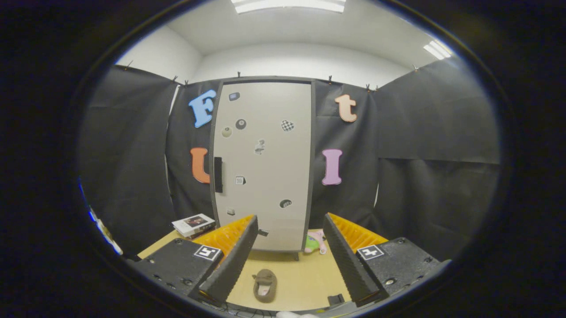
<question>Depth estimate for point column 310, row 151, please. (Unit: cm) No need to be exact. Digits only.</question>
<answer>48</answer>
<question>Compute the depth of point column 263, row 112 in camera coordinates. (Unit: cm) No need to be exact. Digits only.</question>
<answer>48</answer>
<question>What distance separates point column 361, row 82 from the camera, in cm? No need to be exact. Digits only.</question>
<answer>117</answer>
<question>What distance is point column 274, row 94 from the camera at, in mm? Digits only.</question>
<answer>472</answer>
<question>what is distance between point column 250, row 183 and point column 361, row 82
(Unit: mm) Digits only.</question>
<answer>1586</answer>
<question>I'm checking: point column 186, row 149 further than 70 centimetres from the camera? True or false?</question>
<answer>True.</answer>
